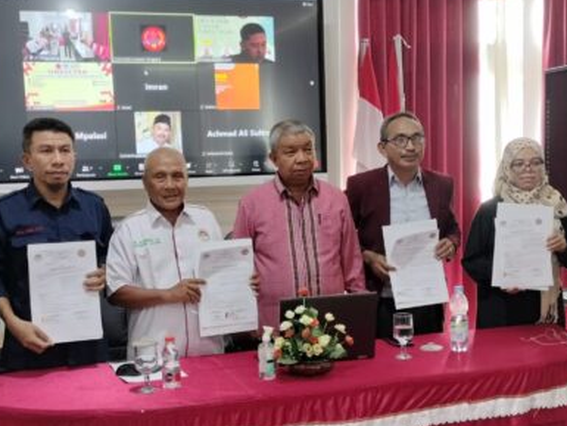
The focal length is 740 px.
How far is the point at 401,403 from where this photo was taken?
2.31 m

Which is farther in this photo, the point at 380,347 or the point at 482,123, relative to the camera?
the point at 482,123

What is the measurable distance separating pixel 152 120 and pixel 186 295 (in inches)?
64.0

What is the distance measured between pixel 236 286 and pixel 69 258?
0.57 metres

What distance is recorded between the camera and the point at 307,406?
7.33 ft

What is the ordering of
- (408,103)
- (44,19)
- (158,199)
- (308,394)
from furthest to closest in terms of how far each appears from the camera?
(408,103)
(44,19)
(158,199)
(308,394)

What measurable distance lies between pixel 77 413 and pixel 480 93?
3.60 meters

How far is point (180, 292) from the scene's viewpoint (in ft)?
8.37

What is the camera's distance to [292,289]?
111 inches

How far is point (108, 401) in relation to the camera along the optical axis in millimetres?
2168

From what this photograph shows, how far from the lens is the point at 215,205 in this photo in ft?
14.2

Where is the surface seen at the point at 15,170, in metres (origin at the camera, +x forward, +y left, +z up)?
(3.77, 1.36, 0.21)

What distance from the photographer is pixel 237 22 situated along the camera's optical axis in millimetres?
4016

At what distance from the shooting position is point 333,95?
176 inches

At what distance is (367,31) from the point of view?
4.47 meters

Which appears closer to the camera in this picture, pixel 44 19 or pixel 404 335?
pixel 404 335

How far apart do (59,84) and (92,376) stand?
188 cm

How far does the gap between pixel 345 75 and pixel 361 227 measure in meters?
1.58

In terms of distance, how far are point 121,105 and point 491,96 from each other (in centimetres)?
242

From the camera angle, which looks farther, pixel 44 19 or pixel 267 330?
pixel 44 19

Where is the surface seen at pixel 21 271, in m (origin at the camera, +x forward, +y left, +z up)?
(2.54, 0.90, -0.20)

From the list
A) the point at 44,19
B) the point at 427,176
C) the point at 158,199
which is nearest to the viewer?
the point at 158,199

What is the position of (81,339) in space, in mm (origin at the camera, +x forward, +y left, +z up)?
(2482, 681, -429)
